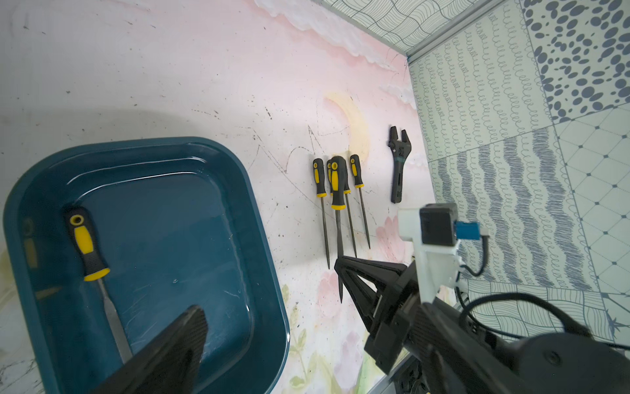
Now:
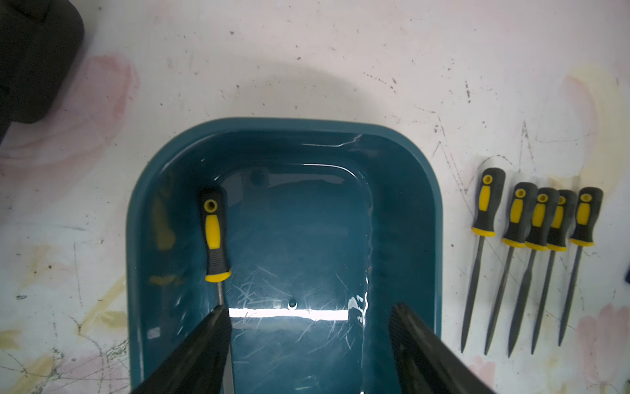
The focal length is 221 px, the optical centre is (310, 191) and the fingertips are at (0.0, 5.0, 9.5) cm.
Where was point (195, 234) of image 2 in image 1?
[65, 248]
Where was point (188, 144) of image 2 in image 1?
[40, 173]
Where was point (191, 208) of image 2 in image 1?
[57, 227]
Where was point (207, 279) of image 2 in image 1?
[86, 280]
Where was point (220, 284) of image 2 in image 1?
[101, 280]
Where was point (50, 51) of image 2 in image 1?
out of view
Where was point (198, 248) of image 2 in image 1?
[72, 259]
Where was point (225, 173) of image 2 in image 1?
[86, 194]
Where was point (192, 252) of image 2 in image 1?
[66, 264]
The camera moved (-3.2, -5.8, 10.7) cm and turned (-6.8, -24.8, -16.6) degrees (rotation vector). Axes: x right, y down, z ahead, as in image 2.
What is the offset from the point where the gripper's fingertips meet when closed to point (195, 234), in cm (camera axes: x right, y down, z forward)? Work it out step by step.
Match in image 1: (65, 248)
Lens distortion: small
Without the rotation = (65, 248) rotated by (6.8, 24.8, 16.6) degrees = (215, 169)
Shift in y = 169 - 234 = -65 px
Pixels from centre = 169 - 191 = -22 px
Depth = (focal length * move down - pixels from centre * move ahead) / shift = (221 * (-5.8) - (-22) * 10.7) / (-65) = (-1281.8 - (-235.4)) / (-65) = -1046.4 / (-65) = 16.1 cm
Right of the camera ≈ -8.5 cm
Down from the camera ≈ 2.9 cm
Offset = (right, down, depth) - fingertips = (-8.5, 2.9, 16.1) - (0.0, 5.0, 9.5) = (-8.5, -2.1, 6.6) cm
If I closed now, would that point be between the fingertips? no
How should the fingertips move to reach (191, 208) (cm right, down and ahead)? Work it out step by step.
Match in image 1: (57, 227)
Lens distortion: small
Without the rotation = (57, 227) rotated by (6.8, 24.8, 16.6) degrees = (213, 152)
Shift in y = 152 - 208 = -56 px
Pixels from centre = 152 - 191 = -39 px
Depth = (focal length * move down - pixels from centre * move ahead) / shift = (221 * (-5.8) - (-39) * 10.7) / (-56) = (-1281.8 - (-417.3)) / (-56) = -864.5 / (-56) = 15.4 cm
Right of the camera = (x - centre x) * depth / focal length = (191 - 310) * 15.4 / 221 = -8.3 cm
Down from the camera = (y - centre y) * depth / focal length = (208 - 191) * 15.4 / 221 = 1.2 cm
Offset = (right, down, depth) - fingertips = (-8.3, 1.2, 15.4) - (0.0, 5.0, 9.5) = (-8.3, -3.8, 5.9) cm
If I closed now, would that point be between the fingertips? no
